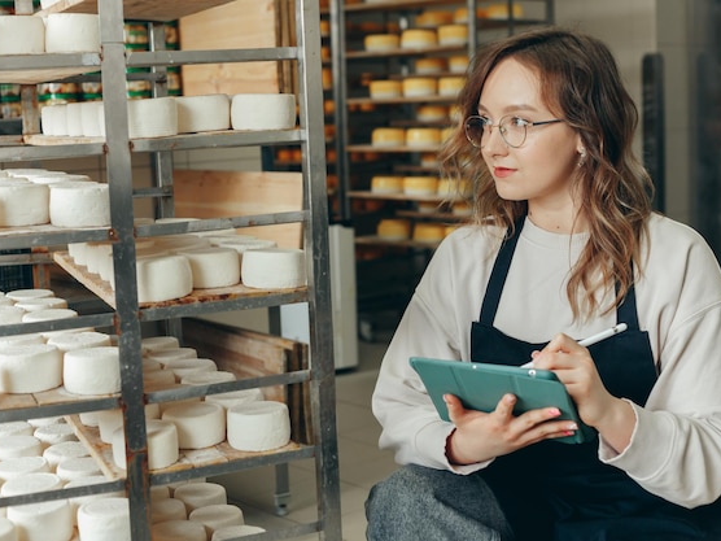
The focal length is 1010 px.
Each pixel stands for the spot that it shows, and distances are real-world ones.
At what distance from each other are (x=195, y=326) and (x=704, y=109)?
16.2 ft

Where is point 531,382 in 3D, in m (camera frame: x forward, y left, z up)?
(1.64, -0.28, -0.18)

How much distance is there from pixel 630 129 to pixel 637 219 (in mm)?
197

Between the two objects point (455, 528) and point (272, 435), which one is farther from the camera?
point (272, 435)

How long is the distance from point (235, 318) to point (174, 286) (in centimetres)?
264

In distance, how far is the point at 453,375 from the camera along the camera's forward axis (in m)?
1.77

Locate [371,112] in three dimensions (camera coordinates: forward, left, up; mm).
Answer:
(7669, -84, 1201)

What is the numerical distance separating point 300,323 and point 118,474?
2380 mm

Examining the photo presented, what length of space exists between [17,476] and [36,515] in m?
0.26

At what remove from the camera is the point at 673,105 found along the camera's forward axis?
714 centimetres

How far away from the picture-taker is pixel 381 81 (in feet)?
22.9

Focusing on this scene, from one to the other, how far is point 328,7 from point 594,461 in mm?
5861

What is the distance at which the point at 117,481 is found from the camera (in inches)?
93.7

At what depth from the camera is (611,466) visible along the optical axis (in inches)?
77.7

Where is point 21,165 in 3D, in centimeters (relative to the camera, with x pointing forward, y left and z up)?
(434, 146, 45)

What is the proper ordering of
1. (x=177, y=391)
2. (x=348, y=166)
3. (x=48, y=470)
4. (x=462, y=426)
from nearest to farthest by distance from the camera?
(x=462, y=426), (x=177, y=391), (x=48, y=470), (x=348, y=166)

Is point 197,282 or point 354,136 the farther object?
point 354,136

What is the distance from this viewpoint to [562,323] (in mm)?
2046

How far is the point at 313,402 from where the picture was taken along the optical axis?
2.53 meters

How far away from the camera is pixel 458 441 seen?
1881 mm

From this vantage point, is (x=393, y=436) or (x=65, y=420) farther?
(x=65, y=420)

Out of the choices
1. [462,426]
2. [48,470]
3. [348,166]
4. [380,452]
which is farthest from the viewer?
[348,166]

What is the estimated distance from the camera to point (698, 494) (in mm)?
1817
